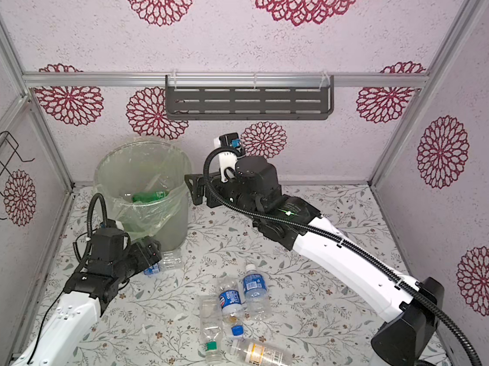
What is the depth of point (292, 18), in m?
0.837
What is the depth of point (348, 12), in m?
0.827
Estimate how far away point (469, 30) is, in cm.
82.7
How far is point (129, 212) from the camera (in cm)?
80.2
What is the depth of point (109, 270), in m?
0.631
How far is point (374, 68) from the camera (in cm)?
94.2
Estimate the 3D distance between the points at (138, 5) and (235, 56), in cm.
28.4
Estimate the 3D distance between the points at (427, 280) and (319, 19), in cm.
71.3
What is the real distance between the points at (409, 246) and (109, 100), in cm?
109.9
